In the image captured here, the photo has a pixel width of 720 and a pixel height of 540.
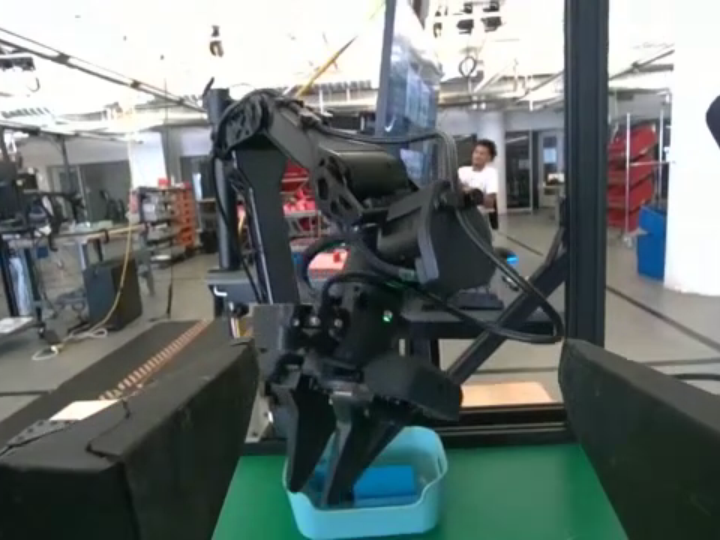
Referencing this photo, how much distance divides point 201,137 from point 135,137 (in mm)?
684

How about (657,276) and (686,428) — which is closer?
(686,428)

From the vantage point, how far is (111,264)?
4321 millimetres

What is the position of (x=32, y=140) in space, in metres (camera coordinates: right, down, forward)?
(-3.347, -1.326, 4.973)

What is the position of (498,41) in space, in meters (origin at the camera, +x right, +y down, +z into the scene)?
(1.385, -2.282, 4.814)

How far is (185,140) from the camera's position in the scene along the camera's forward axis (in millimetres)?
5239

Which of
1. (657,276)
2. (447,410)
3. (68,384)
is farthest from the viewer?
(657,276)

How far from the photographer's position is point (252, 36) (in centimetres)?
470.0

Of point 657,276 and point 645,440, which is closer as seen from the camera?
point 645,440

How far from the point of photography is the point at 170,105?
5078 mm

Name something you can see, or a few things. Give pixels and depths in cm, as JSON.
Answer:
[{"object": "blue block", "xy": [390, 483], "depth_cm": 47.7}, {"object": "light-blue bin", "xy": [417, 509], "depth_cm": 43.7}]

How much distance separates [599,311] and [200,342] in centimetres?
362.1

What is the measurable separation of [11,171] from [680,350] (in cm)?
505.2

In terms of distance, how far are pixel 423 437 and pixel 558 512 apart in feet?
0.480

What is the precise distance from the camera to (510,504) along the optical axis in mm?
475

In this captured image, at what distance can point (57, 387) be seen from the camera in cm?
318.1

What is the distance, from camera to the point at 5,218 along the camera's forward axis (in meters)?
3.880

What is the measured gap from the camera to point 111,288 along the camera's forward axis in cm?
426.6
